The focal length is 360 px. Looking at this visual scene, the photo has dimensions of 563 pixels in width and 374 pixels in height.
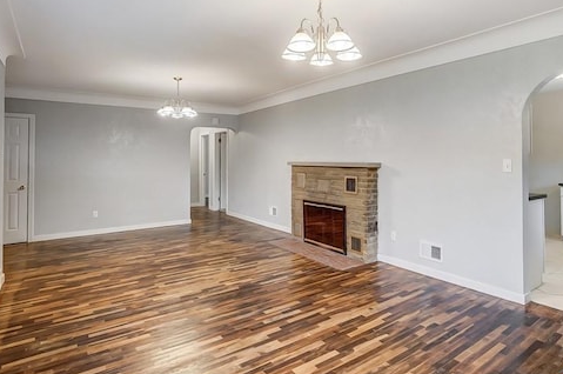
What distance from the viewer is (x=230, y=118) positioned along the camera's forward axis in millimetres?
8155

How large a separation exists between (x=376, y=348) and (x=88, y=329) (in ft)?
7.35

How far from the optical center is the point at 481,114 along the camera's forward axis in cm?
348

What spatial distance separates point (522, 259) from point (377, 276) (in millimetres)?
1480

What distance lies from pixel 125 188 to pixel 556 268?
7021 millimetres

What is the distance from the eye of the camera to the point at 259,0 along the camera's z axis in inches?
107

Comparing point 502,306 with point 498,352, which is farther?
point 502,306

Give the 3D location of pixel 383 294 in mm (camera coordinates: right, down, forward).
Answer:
(1022, 1060, 3573)

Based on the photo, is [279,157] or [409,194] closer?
[409,194]

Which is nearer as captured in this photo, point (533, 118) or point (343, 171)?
point (343, 171)

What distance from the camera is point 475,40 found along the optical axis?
11.2 ft

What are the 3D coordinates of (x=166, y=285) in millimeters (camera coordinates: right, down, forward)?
(-1207, 1034, 4053)

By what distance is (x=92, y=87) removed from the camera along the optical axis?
620 centimetres

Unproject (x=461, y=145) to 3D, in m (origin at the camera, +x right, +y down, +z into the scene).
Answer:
(1.93, -0.45, 3.69)

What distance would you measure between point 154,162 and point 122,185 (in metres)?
0.71

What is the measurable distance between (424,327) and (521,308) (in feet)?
3.43

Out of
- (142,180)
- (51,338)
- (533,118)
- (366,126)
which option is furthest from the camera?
(142,180)

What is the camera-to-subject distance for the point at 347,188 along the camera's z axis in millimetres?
4994

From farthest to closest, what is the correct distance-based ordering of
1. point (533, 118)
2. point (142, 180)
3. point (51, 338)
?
1. point (142, 180)
2. point (533, 118)
3. point (51, 338)

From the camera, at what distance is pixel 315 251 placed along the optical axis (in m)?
5.29

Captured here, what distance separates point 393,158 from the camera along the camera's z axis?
449 cm

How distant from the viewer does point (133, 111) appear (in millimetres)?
7155

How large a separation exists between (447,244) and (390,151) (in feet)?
4.35
